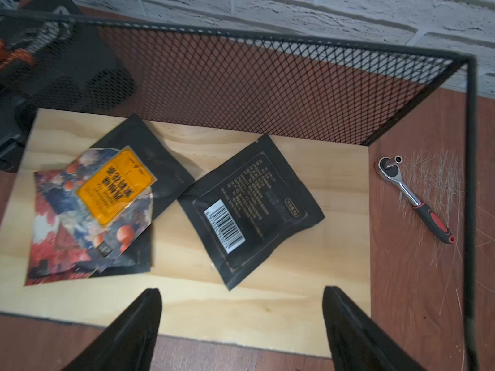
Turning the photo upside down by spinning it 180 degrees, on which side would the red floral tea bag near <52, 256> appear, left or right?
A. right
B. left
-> A.
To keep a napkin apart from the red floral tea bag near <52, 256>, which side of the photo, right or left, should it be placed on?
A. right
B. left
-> A.
